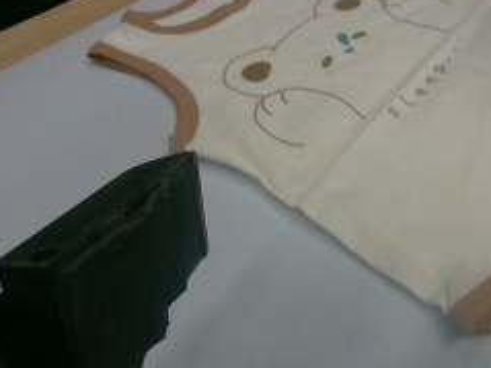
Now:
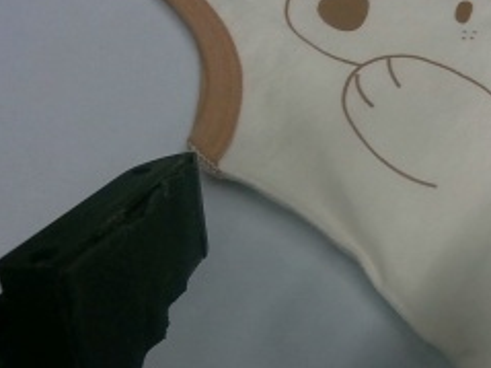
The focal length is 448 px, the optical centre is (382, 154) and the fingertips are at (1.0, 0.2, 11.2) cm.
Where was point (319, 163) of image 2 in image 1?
[240, 143]
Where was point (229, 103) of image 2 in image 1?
[191, 124]
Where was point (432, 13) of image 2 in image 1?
[308, 65]
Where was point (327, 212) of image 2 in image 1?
[244, 162]
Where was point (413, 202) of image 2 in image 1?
[291, 153]
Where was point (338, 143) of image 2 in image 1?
[251, 133]
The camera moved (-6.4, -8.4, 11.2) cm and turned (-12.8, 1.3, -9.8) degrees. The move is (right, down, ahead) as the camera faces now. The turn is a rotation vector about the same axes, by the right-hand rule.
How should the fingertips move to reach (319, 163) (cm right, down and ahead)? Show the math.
In image 1: (240, 143)
Lens distortion: small
Corrected for the turn = (240, 143) rotated by (12.8, -1.3, 9.8) degrees = (236, 14)
Parallax in y = 14 - 163 = -149 px
Pixels from centre = 14 - 154 = -140 px
Depth = (focal length * move down - pixels from centre * move ahead) / parallax = (448 * (-8.4) - (-140) * 11.2) / (-149) = (-3763.2 - (-1568)) / (-149) = -2195.2 / (-149) = 14.7 cm
Right of the camera = (x - centre x) * depth / focal length = (319 - 382) * 14.7 / 448 = -2.1 cm
Down from the camera = (y - centre y) * depth / focal length = (163 - 154) * 14.7 / 448 = 0.3 cm
From the fingertips = (right, down, depth) - fingertips = (-2.1, 0.3, 14.7) - (1.0, 0.2, 11.2) = (-3.1, 0.1, 3.5) cm
Between the fingers? no
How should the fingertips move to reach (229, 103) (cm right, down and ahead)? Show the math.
In image 1: (191, 124)
Lens distortion: small
Corrected for the turn = (191, 124) rotated by (12.8, -1.3, 9.8) degrees = (186, -16)
Parallax in y = -16 - 103 = -119 px
Pixels from centre = -16 - 154 = -170 px
Depth = (focal length * move down - pixels from centre * move ahead) / parallax = (448 * (-8.4) - (-170) * 11.2) / (-119) = (-3763.2 - (-1904)) / (-119) = -1859.2 / (-119) = 15.6 cm
Right of the camera = (x - centre x) * depth / focal length = (229 - 382) * 15.6 / 448 = -5.3 cm
Down from the camera = (y - centre y) * depth / focal length = (103 - 154) * 15.6 / 448 = -1.8 cm
From the fingertips = (right, down, depth) - fingertips = (-5.3, -1.8, 15.6) - (1.0, 0.2, 11.2) = (-6.3, -2.0, 4.4) cm
Between the fingers? no
